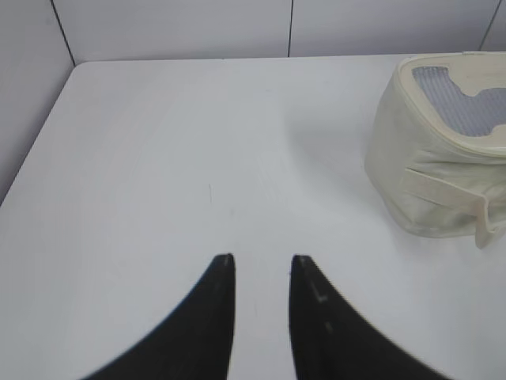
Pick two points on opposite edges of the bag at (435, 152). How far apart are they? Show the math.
Real size ≈ 20.1 cm
Endpoints: (435, 55), (435, 237)
Size in the image = 237 − 55 = 182 px
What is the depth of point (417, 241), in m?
0.43
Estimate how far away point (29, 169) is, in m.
0.52
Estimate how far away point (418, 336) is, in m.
0.36
